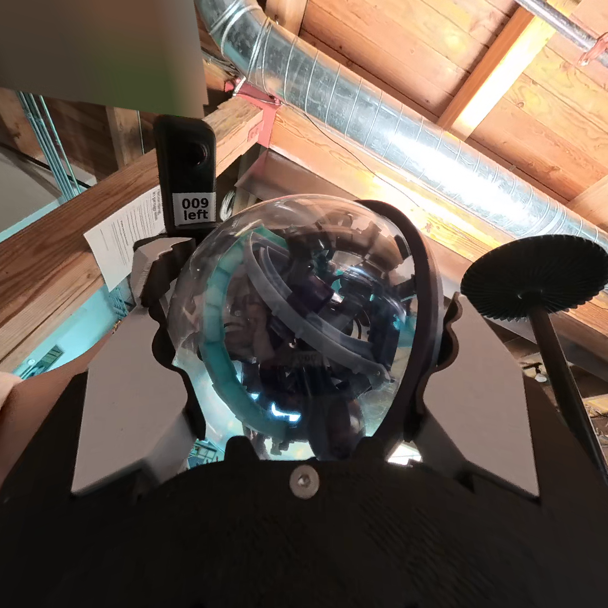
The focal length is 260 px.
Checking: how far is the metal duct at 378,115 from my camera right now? 128.3 cm
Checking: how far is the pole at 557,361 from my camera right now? 72.0 cm
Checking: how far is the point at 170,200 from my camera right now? 21.6 cm
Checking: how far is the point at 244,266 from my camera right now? 11.0 cm
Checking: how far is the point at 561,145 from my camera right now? 178.8 cm
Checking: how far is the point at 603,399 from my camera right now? 355.3 cm
